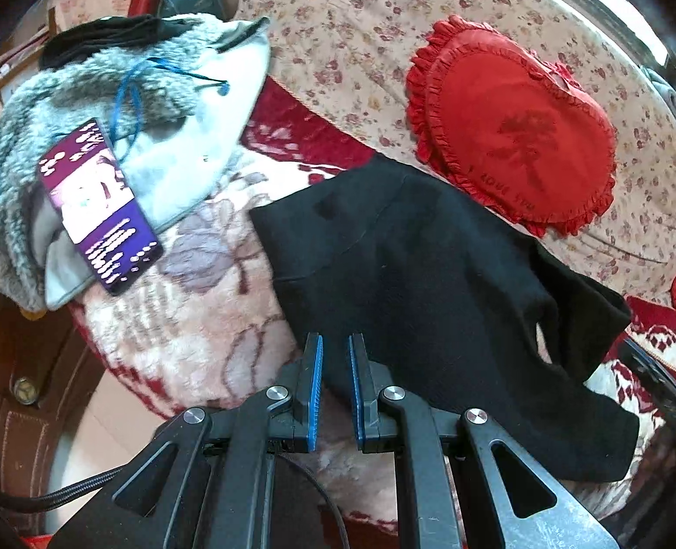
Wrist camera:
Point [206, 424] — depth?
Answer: Approximately 61 mm
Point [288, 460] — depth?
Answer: Approximately 170 mm
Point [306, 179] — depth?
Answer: Approximately 297 mm
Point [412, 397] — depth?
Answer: Approximately 74 mm
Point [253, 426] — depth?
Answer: Approximately 63 mm
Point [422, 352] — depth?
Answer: Approximately 182 mm
